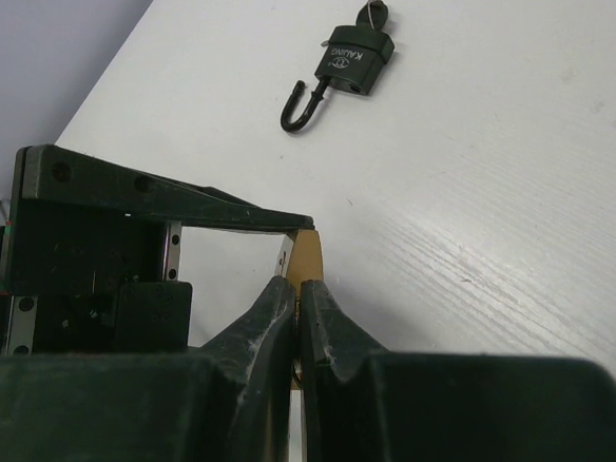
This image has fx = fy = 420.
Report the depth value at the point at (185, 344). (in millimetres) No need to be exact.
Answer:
Close to 237 millimetres.
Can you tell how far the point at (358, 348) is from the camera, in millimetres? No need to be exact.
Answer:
83 millimetres from the camera.
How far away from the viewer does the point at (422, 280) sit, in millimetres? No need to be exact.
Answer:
Looks like 281 millimetres.
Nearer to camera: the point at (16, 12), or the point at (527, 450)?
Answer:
Closer: the point at (527, 450)
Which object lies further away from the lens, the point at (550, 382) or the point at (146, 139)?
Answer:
The point at (146, 139) is the more distant one.
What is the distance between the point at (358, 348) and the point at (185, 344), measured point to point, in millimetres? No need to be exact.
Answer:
About 179 millimetres, straight-line.
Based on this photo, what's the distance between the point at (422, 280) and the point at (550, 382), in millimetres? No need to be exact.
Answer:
Best guess: 257 millimetres.
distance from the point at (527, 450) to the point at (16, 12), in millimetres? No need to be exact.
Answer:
Approximately 732 millimetres.
